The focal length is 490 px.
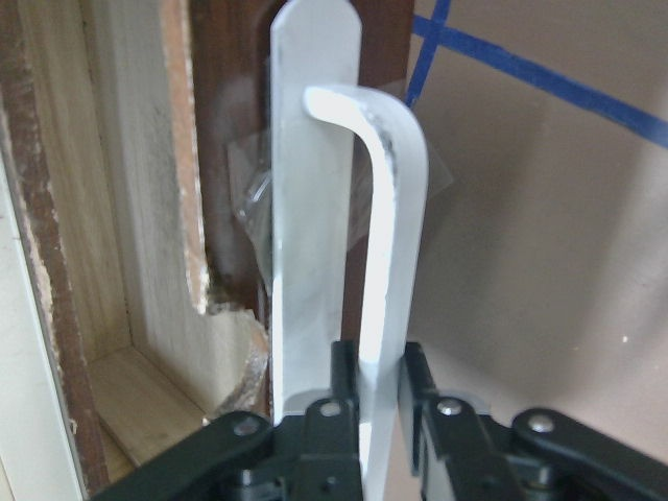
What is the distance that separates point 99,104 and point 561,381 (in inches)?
13.88

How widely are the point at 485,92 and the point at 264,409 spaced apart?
19.6cm

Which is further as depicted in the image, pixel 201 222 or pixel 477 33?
pixel 477 33

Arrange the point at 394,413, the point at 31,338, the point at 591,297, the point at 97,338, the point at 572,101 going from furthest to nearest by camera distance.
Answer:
the point at 97,338, the point at 591,297, the point at 572,101, the point at 31,338, the point at 394,413

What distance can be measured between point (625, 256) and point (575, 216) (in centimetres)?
3.0

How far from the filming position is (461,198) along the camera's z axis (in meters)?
0.287

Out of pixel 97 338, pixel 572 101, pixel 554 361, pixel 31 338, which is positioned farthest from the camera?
pixel 97 338

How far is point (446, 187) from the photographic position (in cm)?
28.4

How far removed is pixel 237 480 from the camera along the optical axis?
0.329 ft

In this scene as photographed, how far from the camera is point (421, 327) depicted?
1.109ft

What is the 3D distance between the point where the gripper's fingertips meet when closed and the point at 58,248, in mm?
133

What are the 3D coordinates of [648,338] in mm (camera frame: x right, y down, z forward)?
(150, 44, 237)

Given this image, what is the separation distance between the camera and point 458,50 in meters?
0.262

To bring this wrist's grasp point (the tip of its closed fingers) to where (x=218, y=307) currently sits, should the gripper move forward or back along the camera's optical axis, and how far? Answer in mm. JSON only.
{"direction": "back", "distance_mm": 30}

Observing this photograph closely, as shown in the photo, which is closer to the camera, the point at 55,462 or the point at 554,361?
the point at 55,462

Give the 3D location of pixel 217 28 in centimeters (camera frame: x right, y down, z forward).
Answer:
(-2.6, -4.7, 10.3)

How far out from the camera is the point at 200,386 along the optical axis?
1.169ft

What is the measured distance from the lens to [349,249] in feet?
0.487

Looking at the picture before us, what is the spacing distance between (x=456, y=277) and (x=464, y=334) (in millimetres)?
39

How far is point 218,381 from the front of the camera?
332 millimetres

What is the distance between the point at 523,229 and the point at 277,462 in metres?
0.207

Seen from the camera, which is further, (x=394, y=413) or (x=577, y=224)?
(x=577, y=224)

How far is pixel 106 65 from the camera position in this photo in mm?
324

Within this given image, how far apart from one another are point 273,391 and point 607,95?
19.4 centimetres

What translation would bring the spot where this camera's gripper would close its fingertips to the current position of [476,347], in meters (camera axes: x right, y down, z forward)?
(0.074, 0.024, 0.152)

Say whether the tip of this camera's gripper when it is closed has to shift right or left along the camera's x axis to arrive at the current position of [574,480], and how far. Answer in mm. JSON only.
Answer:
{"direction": "right", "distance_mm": 35}

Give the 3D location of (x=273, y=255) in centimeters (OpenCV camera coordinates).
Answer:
(-1.8, 0.2, 13.1)
